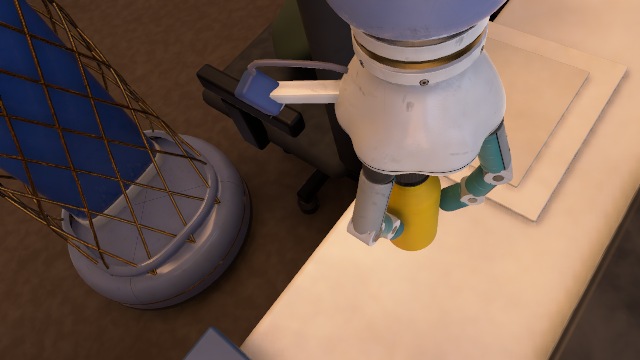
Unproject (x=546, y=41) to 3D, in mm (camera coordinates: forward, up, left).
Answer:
(698, 220, -360)

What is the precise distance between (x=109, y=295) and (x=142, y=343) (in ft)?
0.624

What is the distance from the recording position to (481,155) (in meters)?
0.266

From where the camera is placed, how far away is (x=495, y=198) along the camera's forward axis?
0.584 metres

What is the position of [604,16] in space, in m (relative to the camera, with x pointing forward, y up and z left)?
(0.712, 0.265, -0.461)

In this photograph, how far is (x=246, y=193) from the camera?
1.448 m

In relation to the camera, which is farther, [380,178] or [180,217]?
[180,217]

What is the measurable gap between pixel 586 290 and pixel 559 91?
11.69 inches

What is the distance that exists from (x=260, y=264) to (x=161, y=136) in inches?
20.81

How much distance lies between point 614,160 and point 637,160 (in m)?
0.027

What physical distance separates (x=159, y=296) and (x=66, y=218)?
39.0 centimetres

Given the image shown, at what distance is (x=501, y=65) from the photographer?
2.246 ft

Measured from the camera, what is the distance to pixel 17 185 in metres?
1.762

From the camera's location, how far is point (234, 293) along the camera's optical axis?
136.8 centimetres

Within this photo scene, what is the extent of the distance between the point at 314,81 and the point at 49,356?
60.46 inches

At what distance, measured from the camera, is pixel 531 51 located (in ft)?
2.276

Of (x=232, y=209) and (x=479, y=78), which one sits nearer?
(x=479, y=78)

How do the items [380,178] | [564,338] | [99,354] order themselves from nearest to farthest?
[380,178]
[564,338]
[99,354]

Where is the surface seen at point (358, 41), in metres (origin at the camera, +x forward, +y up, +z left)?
(0.191, 0.060, -0.017)

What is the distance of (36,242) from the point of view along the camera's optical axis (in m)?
1.605

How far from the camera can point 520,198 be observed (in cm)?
57.8

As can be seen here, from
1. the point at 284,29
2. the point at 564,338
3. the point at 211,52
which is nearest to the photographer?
the point at 564,338

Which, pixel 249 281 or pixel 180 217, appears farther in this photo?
pixel 249 281
